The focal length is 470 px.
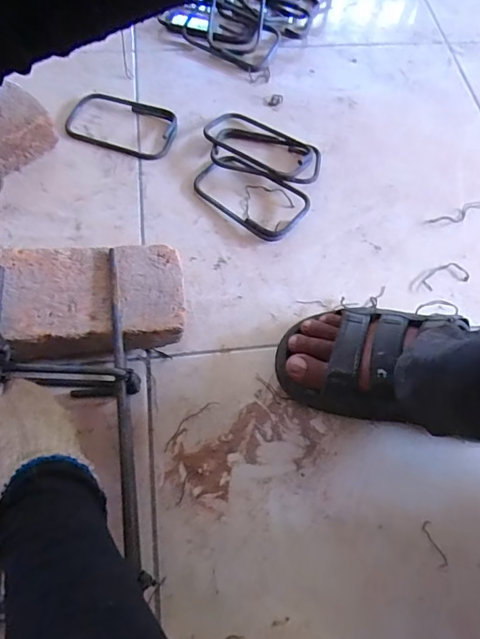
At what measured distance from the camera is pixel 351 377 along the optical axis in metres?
0.433

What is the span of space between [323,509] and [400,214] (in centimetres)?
36.9

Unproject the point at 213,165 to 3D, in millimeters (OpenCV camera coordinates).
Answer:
(-34, -195, 589)

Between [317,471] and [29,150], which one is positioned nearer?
[317,471]

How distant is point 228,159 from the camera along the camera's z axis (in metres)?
0.596

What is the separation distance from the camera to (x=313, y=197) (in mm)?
583

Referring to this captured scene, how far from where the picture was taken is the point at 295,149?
62.4cm

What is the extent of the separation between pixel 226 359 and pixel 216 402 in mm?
47

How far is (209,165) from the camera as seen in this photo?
1.943 ft

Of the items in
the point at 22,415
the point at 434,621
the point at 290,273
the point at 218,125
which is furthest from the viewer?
the point at 218,125

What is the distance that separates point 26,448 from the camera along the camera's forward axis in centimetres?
27.0

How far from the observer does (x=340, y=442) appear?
0.459 meters

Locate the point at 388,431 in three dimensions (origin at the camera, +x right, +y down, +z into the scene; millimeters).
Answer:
(148, 111, 464)

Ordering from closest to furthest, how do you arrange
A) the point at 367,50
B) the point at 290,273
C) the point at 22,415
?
the point at 22,415
the point at 290,273
the point at 367,50

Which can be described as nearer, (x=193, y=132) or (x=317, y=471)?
(x=317, y=471)

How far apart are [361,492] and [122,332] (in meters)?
0.270

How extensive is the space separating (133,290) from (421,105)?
52.3 centimetres

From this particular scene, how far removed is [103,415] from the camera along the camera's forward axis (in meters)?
0.461

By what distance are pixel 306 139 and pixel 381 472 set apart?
1.430 feet

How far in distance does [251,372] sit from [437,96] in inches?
20.82

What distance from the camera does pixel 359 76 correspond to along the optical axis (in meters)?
0.703

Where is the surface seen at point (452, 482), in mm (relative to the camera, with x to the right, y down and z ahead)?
(205, 157, 449)

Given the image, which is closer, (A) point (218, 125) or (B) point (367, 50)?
(A) point (218, 125)
